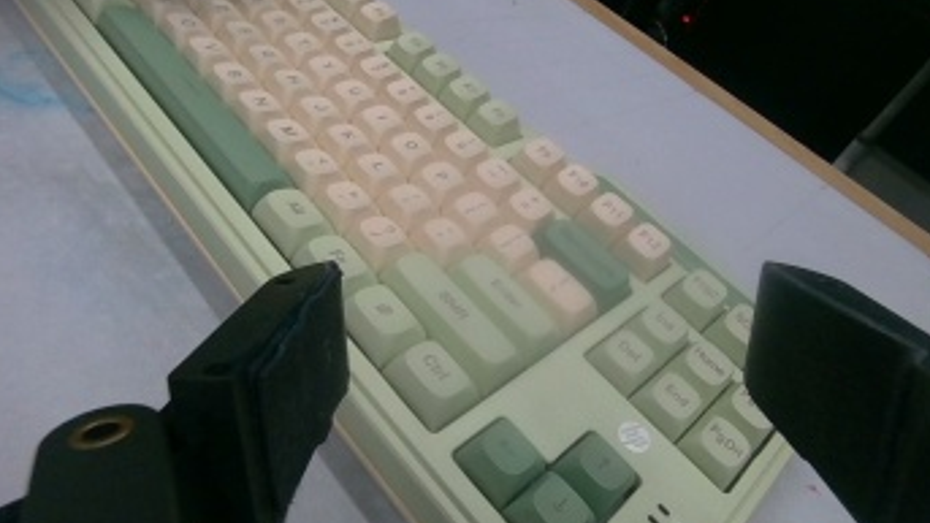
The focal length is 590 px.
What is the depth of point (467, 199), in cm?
21.3
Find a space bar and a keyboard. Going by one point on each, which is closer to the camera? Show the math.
Space bar: at (237, 155), depth ≈ 19.5 cm
Keyboard: at (562, 437), depth ≈ 16.6 cm
Compare the depths: 16.6 < 19.5
Closer to the camera: keyboard
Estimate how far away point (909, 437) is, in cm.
6.7
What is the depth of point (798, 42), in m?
1.608
